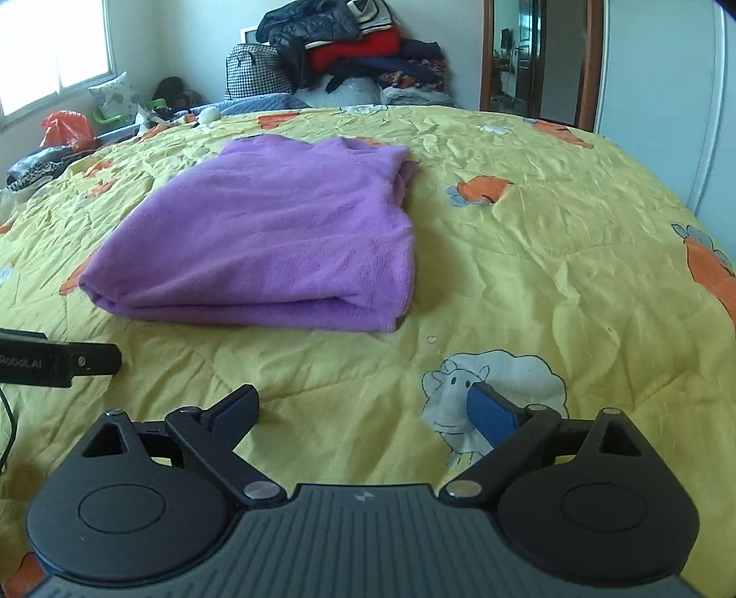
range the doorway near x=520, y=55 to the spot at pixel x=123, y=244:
4623 millimetres.
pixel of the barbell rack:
No barbell rack in this image.
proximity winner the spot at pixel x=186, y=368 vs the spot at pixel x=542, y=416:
The spot at pixel x=542, y=416.
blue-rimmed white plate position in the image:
No blue-rimmed white plate visible.
